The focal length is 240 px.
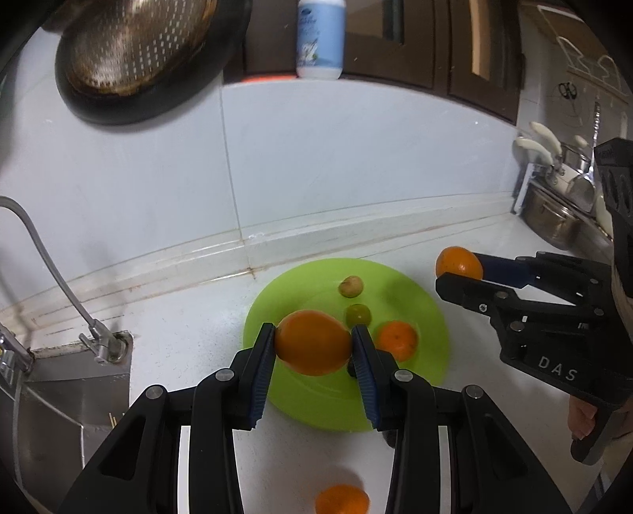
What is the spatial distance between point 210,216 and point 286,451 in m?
0.272

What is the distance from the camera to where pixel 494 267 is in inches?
5.10

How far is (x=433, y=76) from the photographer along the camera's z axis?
0.986 feet

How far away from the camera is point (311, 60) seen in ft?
0.684

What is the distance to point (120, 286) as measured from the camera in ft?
0.879

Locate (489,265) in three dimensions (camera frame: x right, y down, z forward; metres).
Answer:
(0.119, -0.002, 0.132)

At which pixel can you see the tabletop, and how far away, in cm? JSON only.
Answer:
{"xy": [166, 356], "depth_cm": 22.8}

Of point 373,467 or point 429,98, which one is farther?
point 429,98

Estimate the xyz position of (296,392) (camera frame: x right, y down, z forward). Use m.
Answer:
(-0.015, 0.109, 0.193)

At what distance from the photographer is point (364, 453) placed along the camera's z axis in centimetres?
16.0

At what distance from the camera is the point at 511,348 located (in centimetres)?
8.0

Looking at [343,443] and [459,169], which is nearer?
[343,443]

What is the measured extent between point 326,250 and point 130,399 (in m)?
0.334

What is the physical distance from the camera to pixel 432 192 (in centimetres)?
39.0

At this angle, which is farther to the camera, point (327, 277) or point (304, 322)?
point (327, 277)

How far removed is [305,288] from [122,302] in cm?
27.9

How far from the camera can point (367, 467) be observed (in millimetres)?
149

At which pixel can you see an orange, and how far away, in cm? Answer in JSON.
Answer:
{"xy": [313, 342], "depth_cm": 10.4}

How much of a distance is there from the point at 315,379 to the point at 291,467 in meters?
0.089
